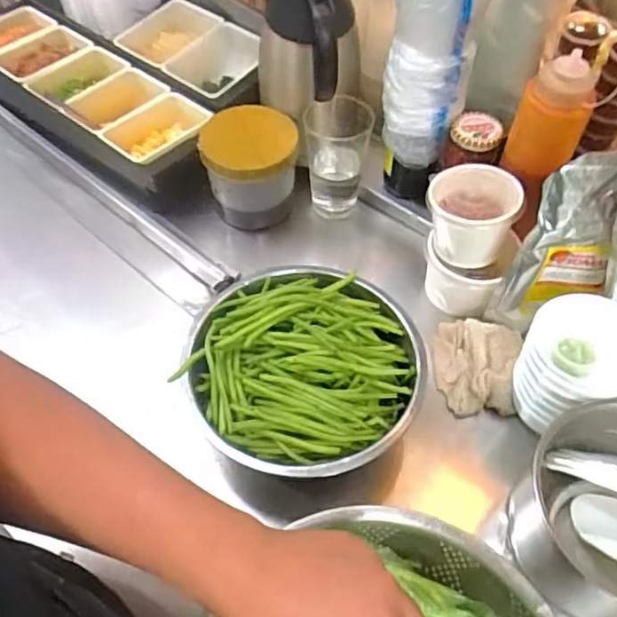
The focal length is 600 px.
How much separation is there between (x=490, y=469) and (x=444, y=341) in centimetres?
17.8

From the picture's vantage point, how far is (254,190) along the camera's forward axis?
0.76m

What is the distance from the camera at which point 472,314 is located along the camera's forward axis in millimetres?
710

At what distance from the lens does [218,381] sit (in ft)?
1.93

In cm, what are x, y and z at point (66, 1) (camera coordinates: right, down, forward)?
(-37.7, -47.7, 93.3)

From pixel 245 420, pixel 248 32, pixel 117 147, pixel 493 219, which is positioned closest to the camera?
pixel 245 420

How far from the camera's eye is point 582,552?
50.8 centimetres

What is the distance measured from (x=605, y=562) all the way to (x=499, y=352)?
0.796 feet

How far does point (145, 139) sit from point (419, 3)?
0.43 metres

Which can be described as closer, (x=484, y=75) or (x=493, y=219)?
(x=493, y=219)

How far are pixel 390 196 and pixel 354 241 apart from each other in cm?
8.4

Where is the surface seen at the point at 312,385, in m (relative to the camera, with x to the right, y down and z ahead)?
(0.004, 0.074, 0.571)

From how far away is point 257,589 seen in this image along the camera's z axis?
1.170 ft

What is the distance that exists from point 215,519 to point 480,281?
428 mm

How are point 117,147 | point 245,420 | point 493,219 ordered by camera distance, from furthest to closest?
point 117,147 → point 493,219 → point 245,420

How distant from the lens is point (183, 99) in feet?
2.80

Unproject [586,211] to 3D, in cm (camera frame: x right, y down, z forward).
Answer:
(25.8, -9.0, 55.8)

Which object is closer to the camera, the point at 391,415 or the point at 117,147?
the point at 391,415

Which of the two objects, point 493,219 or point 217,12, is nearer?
point 493,219

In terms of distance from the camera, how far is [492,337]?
68.1 centimetres

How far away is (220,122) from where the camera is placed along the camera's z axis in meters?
0.80

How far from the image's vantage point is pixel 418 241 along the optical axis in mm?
838

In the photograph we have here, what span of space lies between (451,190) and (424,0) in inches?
7.61
